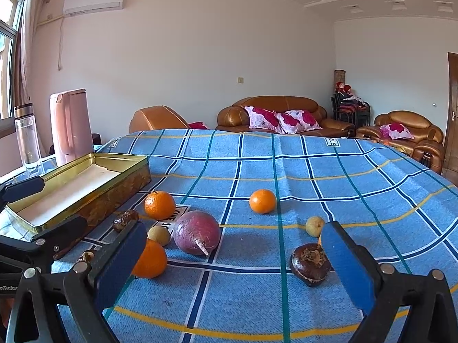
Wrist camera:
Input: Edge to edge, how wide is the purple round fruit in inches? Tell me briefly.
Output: Best guess: 1.9 inches.
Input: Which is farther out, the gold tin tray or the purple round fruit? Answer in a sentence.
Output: I think the gold tin tray.
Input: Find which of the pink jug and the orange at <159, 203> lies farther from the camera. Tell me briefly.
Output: Looks like the pink jug.
